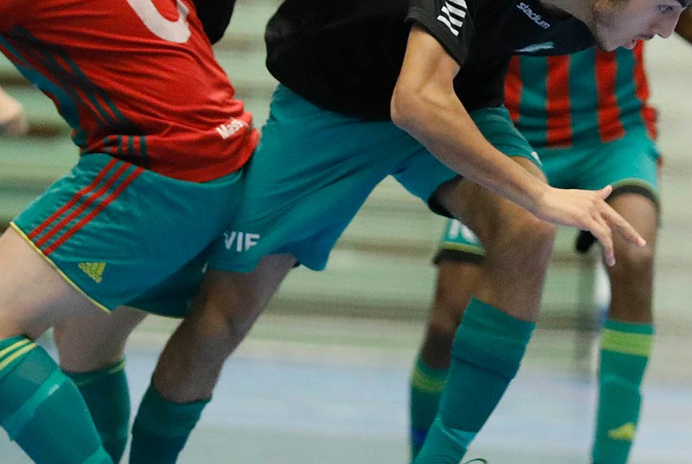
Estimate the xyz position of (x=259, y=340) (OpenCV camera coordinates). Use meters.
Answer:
(-0.53, 0.67, 20.63)

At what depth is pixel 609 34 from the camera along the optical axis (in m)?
6.14

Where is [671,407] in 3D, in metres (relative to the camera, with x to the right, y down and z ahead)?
(1.65, 0.89, 16.97)

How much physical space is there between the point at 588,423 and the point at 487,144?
8.77 meters

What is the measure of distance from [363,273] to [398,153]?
1412 centimetres

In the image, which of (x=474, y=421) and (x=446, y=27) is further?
(x=474, y=421)

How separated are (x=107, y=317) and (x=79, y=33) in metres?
0.81

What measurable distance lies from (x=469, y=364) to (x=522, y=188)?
1.13 meters

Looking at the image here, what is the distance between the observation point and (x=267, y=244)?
662cm

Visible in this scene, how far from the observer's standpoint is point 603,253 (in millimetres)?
5859

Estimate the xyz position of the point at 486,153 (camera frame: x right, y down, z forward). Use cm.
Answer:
(25, -14, 593)

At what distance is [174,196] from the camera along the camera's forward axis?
20.5 ft

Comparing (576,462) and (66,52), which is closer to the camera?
(66,52)

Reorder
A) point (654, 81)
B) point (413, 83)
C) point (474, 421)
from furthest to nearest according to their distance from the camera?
point (654, 81)
point (474, 421)
point (413, 83)

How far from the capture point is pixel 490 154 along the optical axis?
5.94 metres

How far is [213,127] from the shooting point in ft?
21.1

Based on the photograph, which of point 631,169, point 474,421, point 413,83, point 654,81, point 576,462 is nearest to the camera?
point 413,83

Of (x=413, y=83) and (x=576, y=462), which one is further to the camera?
(x=576, y=462)

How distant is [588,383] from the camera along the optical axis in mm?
19035

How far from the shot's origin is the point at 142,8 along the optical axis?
6.27 meters

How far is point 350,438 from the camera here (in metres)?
12.8

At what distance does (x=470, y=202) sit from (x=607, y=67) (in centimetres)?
227

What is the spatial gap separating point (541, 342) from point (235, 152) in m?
14.4
